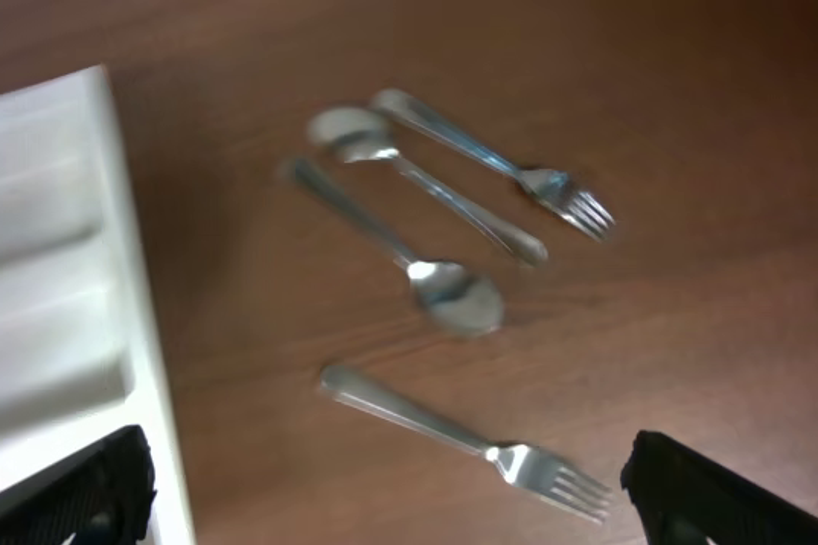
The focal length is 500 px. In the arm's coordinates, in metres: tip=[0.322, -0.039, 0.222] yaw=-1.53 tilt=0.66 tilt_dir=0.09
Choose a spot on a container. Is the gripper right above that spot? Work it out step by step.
Container: at (28, 305)
Spot straight below the gripper: (405, 406)
Gap right in the picture ≈ -0.267 m
Gap up in the picture ≈ 0.067 m
Picture right, in the arm's axes = (cos(yaw), sin(yaw)) = (cos(-1.53), sin(-1.53)) = (0.041, -0.999)
Picture up, in the arm's axes = (-sin(yaw), cos(yaw)) = (0.999, 0.041)
Move = gap right × picture right + gap up × picture up = -0.267 × (0.041, -0.999) + 0.067 × (0.999, 0.041) = (0.056, 0.269) m
New position = tip + move = (0.322, -0.039) + (0.056, 0.269) = (0.378, 0.230) m
Length of the move = √(0.056² + 0.269²) = 0.275 m
Lined up (within 0.02 m)? 0.275 ≥ 0.02, so no
